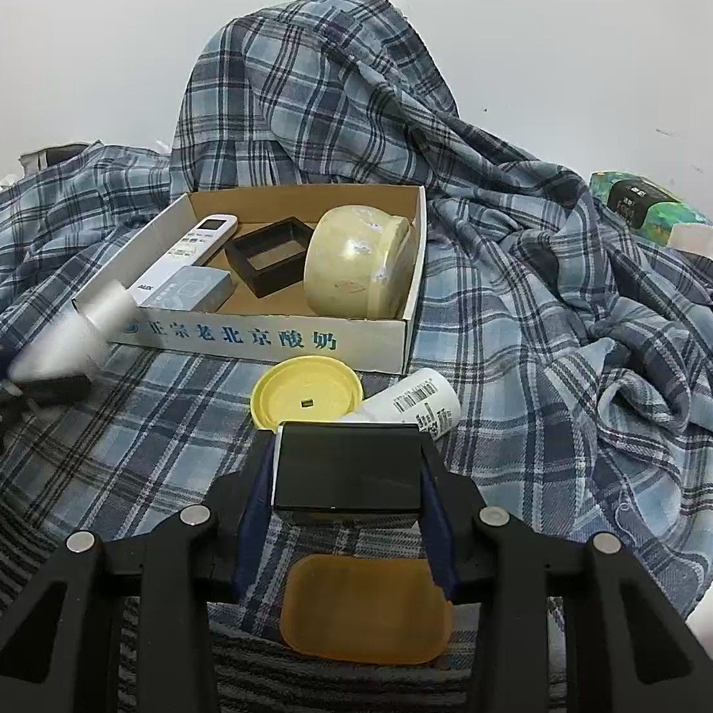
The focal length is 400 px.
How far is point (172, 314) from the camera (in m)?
0.221
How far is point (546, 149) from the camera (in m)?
0.392
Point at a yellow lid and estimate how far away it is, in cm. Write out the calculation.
Position in the image: (309, 387)
Endpoints: (250, 399), (359, 381)
Size in the image = √((359 - 250)² + (399 - 381)²) = 110 px
Real size ≈ 5.8 cm
Distance from the camera = focal length · real size / size in the image = 400 · 5.8 / 110 = 21.1 cm
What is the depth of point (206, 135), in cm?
32.2
